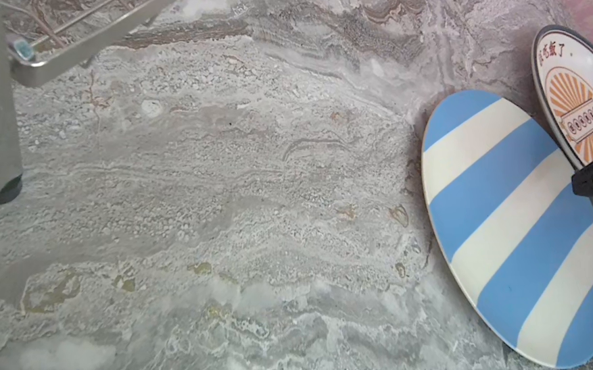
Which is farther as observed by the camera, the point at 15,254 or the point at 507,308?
the point at 507,308

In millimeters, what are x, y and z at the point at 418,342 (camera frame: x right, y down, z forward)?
(72, 86, 274)

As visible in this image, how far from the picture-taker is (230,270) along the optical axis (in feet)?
0.763

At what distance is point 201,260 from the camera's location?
22.7 cm

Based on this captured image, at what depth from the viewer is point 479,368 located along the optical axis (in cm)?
29.0

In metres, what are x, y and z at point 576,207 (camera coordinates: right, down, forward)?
(0.247, 0.018, 0.397)

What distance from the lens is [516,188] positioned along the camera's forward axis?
371 mm

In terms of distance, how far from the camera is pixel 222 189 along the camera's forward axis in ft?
0.804

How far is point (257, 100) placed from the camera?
0.906ft

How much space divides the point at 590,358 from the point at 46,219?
0.360m

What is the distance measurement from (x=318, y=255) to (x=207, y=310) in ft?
0.229

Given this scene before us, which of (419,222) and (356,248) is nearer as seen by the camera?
(356,248)

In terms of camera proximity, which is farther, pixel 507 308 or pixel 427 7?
pixel 427 7

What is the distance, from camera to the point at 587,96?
1.614 ft

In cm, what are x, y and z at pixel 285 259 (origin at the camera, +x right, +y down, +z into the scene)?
(-0.6, 3.7, 24.9)

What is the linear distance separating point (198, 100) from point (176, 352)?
4.85 inches

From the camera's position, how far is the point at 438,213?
1.016ft

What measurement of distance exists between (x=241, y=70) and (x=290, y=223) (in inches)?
3.69

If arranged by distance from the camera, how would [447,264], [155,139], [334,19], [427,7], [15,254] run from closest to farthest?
1. [15,254]
2. [155,139]
3. [447,264]
4. [334,19]
5. [427,7]

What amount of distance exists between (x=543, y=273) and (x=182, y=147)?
286mm

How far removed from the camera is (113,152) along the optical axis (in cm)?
22.3

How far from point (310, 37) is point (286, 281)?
0.538ft

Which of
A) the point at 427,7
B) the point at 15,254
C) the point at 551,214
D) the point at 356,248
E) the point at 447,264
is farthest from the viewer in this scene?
the point at 427,7
